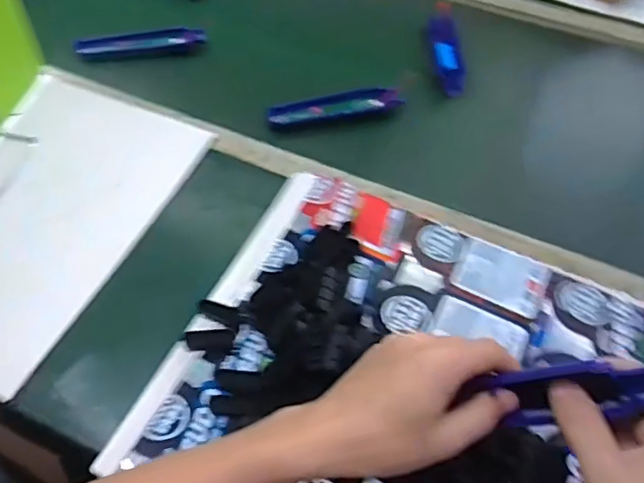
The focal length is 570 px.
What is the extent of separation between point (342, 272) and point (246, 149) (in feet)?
0.696

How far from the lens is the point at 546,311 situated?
1.833ft

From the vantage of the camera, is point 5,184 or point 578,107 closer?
point 5,184

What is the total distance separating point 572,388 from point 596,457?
0.149 ft

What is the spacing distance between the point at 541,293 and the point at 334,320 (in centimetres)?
21.7

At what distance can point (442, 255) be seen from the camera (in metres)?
0.585

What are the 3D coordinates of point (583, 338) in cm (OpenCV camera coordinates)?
(23.7, 8.9, 53.5)

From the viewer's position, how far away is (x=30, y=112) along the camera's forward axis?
0.675 metres

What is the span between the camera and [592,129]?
89.0 centimetres

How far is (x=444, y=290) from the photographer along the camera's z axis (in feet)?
1.843

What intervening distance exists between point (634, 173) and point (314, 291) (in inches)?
21.51

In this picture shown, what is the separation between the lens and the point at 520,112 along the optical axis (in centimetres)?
88.4

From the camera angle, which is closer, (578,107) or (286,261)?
(286,261)

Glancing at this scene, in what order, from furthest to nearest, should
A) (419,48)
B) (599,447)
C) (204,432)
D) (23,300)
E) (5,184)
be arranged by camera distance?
(419,48)
(5,184)
(23,300)
(204,432)
(599,447)

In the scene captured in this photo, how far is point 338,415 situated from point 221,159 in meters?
0.391

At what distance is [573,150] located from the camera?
2.935ft

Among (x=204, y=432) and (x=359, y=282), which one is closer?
(x=204, y=432)

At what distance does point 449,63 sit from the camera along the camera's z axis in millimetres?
777

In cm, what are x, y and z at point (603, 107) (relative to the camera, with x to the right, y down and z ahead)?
(41.4, -19.7, 87.8)

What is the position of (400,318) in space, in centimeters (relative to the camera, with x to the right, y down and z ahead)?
(7.3, 7.3, 54.5)

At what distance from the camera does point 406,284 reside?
56.5 centimetres

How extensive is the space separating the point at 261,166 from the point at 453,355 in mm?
378

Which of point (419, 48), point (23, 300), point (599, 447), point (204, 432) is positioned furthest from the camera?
point (419, 48)
